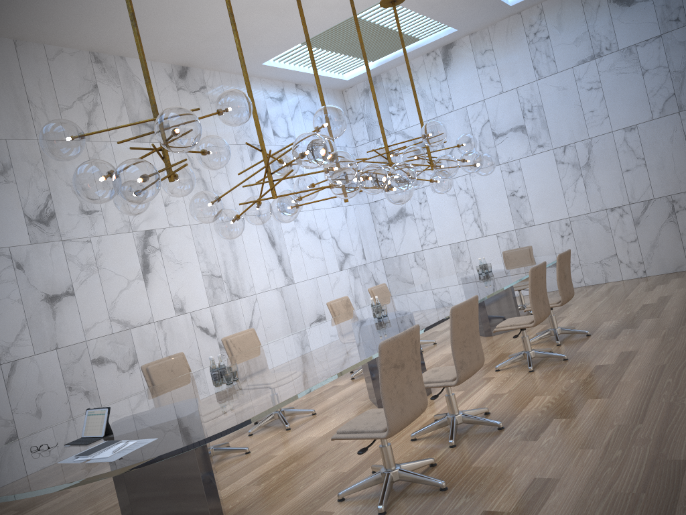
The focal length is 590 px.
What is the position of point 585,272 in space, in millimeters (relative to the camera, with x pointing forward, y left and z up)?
(10519, -4300, -267)

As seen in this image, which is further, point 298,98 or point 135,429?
point 298,98

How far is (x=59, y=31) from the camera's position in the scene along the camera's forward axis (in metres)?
7.25

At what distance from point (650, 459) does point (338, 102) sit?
1046cm

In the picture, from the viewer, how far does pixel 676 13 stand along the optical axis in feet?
30.2

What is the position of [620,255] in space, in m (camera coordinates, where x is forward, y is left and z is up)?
(10.16, -4.74, 0.03)

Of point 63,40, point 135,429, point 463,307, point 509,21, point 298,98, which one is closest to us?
point 135,429

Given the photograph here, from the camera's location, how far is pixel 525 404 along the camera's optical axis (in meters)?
4.89

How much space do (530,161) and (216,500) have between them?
890 cm

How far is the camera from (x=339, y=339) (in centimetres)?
515

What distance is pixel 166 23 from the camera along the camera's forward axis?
304 inches

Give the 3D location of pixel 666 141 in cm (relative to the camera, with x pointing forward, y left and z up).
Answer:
(953, -518, 186)

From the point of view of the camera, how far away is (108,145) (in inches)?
313

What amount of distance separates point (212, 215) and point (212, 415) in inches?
83.4

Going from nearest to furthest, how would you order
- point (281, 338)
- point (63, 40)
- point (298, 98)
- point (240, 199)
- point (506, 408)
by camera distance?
point (506, 408), point (281, 338), point (63, 40), point (240, 199), point (298, 98)

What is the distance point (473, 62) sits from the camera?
36.5 feet

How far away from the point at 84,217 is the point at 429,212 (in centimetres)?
683

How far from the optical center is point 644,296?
27.1 feet

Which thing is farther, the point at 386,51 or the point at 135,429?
the point at 386,51

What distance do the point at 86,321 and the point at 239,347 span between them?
89.8 inches

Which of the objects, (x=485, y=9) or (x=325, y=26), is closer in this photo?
(x=325, y=26)

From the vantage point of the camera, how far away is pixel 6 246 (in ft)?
21.9

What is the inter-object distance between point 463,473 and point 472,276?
4648 mm
